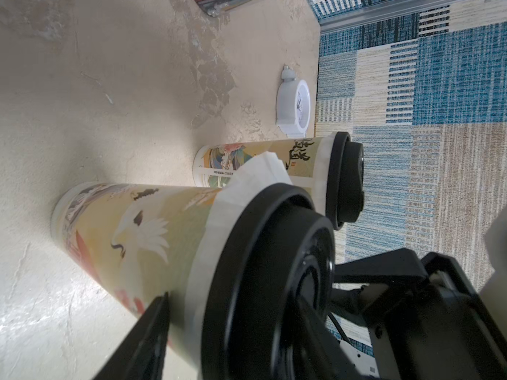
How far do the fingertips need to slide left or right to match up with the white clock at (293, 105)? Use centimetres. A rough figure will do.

12 centimetres to the right

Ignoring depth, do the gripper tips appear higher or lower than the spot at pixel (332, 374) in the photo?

higher

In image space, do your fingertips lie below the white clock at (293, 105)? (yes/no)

yes

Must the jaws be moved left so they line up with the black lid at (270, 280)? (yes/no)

no

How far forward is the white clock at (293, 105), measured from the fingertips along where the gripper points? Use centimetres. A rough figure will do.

about 42 centimetres

